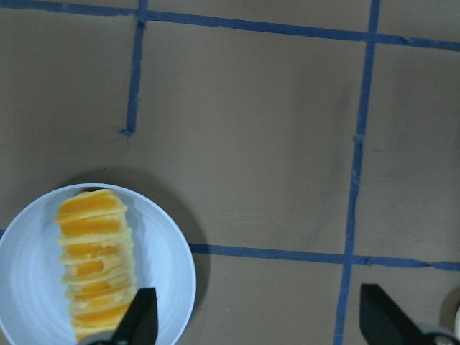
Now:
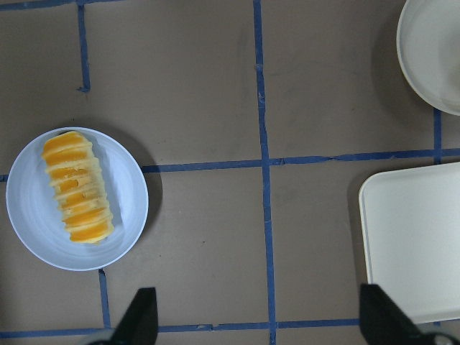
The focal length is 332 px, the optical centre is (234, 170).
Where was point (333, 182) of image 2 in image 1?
[426, 294]
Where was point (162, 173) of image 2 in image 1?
[212, 256]
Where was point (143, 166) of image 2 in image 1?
[189, 243]
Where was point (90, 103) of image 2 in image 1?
[132, 150]
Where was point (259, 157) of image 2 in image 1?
[341, 252]
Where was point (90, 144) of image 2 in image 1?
[125, 208]
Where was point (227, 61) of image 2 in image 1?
[320, 125]
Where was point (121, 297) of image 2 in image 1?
out of view
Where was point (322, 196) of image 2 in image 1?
[411, 310]
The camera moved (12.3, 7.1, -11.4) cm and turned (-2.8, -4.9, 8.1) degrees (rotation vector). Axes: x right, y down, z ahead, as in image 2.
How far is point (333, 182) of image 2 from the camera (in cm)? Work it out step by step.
Match in image 1: (426, 294)
Lens distortion: small
With the camera's turn undone = (426, 294) rotated by (2.8, 4.9, -8.1) degrees = (478, 251)
Parallax in x = 478 - 333 = 145 px
Pixels from centre = 478 - 234 = 244 px
Depth = (focal length * move right - pixels from centre * move ahead) / parallax = (332 * 12.3 - 244 * (-11.4)) / 145 = (4083.6 - (-2781.6)) / 145 = 6865.2 / 145 = 47.3 cm
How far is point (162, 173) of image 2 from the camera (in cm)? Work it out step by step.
Match in image 1: (212, 256)
Lens distortion: small
With the camera's turn undone = (212, 256) rotated by (2.8, 4.9, -8.1) degrees = (251, 239)
Parallax in x = 251 - 162 = 89 px
Pixels from centre = 251 - 234 = 17 px
Depth = (focal length * move right - pixels from centre * move ahead) / parallax = (332 * 12.3 - 17 * (-11.4)) / 89 = (4083.6 - (-193.8)) / 89 = 4277.4 / 89 = 48.1 cm
